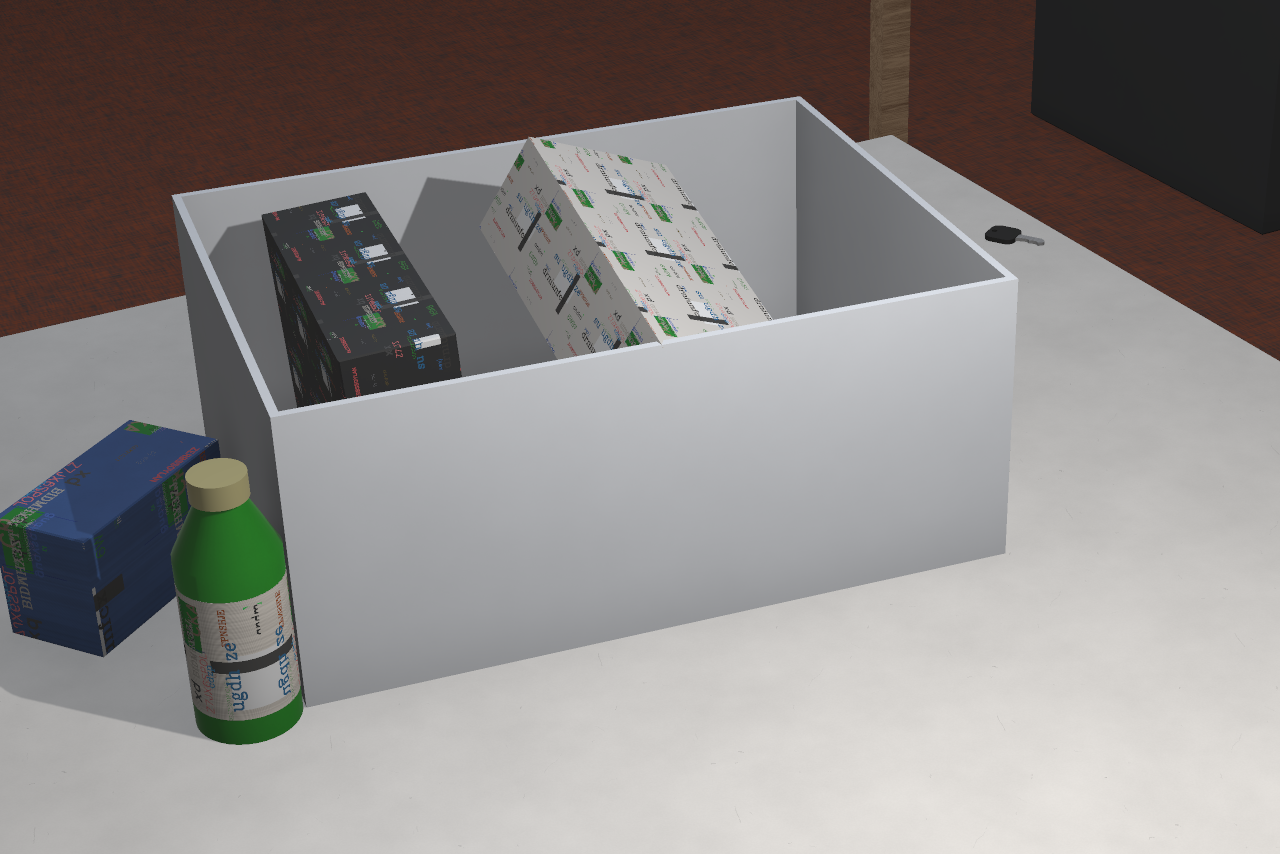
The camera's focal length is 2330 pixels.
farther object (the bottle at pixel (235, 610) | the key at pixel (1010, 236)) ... The key
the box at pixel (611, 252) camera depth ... 123 centimetres
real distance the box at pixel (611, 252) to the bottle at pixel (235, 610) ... 27 centimetres
